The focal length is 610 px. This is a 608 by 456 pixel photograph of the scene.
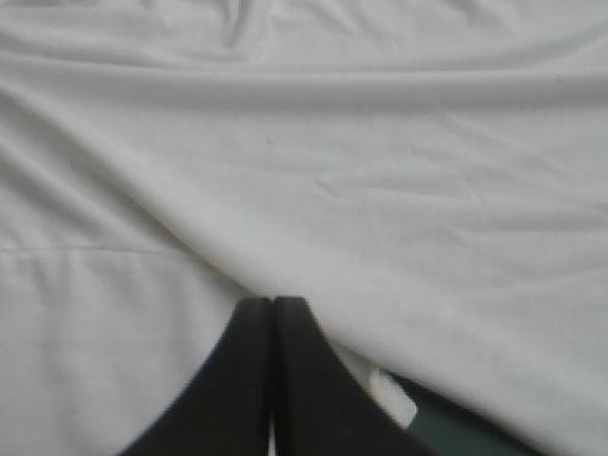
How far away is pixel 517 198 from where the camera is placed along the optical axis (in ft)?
1.053

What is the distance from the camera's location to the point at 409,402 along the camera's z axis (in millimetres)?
278

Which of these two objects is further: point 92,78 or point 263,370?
point 92,78

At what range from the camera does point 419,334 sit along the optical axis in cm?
28.8

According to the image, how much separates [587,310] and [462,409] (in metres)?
0.077

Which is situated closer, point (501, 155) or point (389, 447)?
point (389, 447)

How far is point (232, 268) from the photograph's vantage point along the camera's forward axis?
29.6 centimetres

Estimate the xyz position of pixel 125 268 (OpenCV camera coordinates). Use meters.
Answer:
(-0.088, 0.020, 0.300)

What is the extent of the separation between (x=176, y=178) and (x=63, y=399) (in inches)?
4.61

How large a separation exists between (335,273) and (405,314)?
0.037 metres

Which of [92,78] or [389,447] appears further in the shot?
[92,78]

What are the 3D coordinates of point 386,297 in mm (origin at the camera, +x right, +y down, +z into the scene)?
(39, 33, 296)

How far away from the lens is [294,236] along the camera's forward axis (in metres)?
0.306

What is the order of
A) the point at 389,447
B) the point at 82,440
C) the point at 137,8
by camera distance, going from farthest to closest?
the point at 137,8 > the point at 82,440 > the point at 389,447

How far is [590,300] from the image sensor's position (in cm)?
30.1

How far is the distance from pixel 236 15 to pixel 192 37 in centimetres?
3.3

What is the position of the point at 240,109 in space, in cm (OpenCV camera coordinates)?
(-3.6, -6.7, 33.8)

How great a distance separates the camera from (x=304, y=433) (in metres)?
0.075

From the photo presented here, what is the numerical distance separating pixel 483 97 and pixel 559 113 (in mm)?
40

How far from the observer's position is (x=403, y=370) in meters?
0.281

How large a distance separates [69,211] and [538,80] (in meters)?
0.268

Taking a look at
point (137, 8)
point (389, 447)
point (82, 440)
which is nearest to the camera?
point (389, 447)

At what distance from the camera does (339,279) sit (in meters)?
0.297
